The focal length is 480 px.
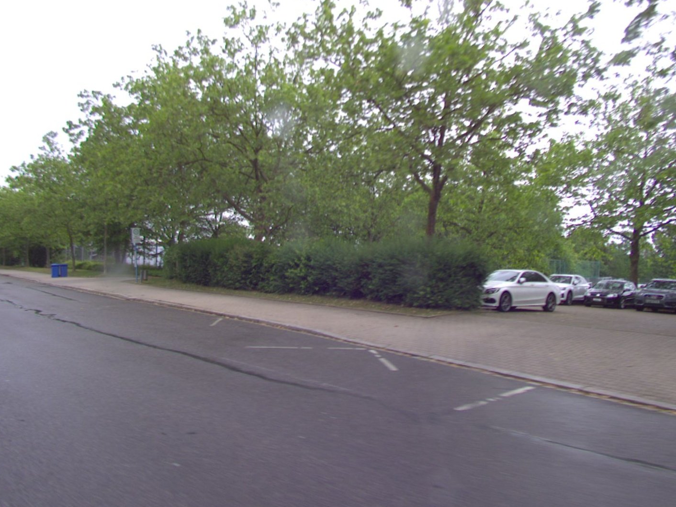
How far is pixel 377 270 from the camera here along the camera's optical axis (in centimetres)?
1517

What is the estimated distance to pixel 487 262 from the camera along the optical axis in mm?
14183

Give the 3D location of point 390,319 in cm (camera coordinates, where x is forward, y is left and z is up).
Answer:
(1268, -140, -171)

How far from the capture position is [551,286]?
1737 centimetres

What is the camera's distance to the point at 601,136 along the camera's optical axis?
84.7ft

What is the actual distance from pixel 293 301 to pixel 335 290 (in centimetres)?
196

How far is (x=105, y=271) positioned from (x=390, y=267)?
134ft

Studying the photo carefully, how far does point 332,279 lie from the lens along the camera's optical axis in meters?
17.1

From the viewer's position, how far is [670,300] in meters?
21.0

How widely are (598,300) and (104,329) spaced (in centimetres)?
2210

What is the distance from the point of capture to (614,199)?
96.9 ft

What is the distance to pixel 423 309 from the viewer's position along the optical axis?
13.9 m

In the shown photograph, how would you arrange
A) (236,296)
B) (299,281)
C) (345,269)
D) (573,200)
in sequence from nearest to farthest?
(345,269) < (299,281) < (236,296) < (573,200)

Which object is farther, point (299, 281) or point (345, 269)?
point (299, 281)

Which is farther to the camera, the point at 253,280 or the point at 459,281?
the point at 253,280

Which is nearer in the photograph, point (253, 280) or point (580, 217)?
point (253, 280)

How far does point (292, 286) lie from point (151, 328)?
27.2ft

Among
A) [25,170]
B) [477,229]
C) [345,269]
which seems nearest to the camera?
[345,269]

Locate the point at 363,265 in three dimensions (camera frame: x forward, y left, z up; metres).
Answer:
(16.01, -0.86, -0.39)

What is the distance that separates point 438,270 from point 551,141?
18.7 m

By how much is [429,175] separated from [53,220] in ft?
122

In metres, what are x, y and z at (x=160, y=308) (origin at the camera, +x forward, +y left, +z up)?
(17.46, 6.47, -1.95)

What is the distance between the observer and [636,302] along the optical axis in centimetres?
2180
